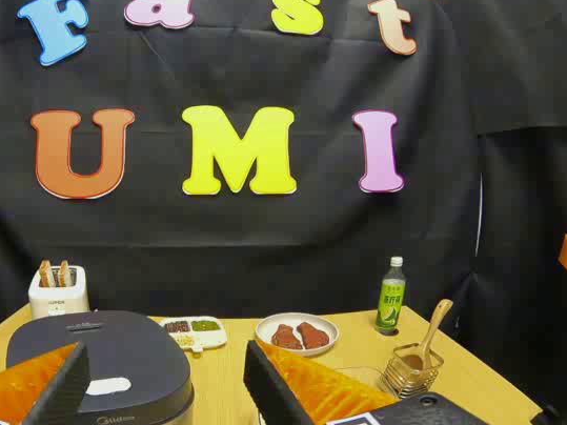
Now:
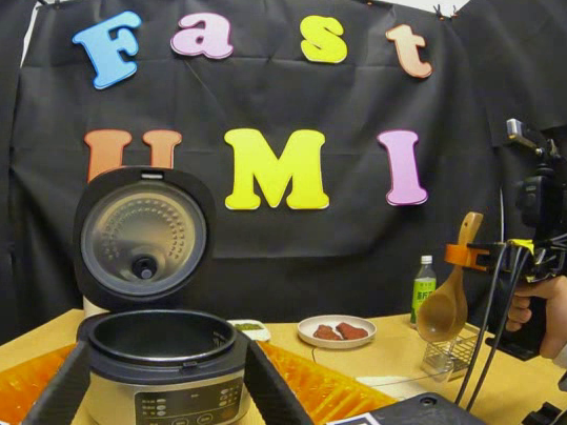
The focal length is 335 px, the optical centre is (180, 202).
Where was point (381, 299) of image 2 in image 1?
[349, 294]
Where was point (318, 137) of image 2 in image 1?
[286, 115]
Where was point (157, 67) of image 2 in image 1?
[108, 40]
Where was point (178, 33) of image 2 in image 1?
[133, 1]
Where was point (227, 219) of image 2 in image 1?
[184, 205]
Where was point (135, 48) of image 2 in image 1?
[85, 20]
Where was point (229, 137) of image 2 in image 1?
[188, 115]
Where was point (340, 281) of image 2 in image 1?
[305, 273]
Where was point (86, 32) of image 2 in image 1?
[33, 4]
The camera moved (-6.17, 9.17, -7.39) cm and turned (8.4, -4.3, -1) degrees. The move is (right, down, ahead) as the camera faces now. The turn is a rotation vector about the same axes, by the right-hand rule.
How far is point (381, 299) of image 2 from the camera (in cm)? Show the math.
In image 1: (349, 294)
Lens distortion: too large to triangulate
Estimated depth ~ 85.2 cm
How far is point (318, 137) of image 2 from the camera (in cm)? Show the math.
In image 1: (286, 115)
Lens distortion: too large to triangulate
Estimated depth ~ 97.8 cm
